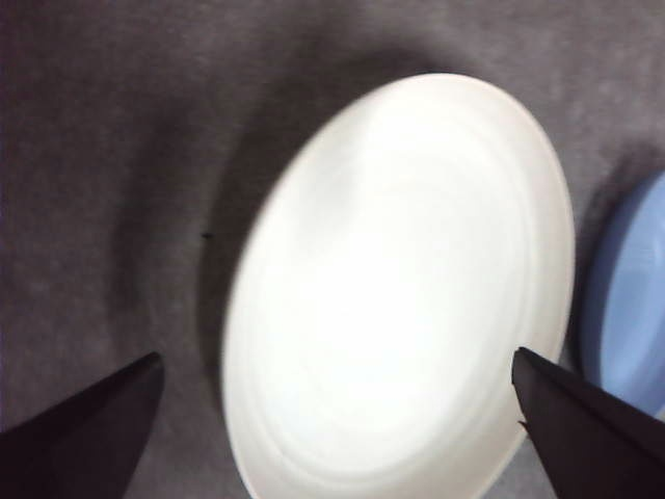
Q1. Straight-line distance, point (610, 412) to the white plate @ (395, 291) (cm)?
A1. 13.5

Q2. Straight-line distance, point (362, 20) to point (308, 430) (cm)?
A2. 16.9

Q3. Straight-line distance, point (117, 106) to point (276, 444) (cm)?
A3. 13.4

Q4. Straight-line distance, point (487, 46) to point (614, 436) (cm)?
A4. 20.3

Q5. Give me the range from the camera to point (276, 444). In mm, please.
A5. 185

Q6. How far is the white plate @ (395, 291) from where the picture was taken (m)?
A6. 0.220

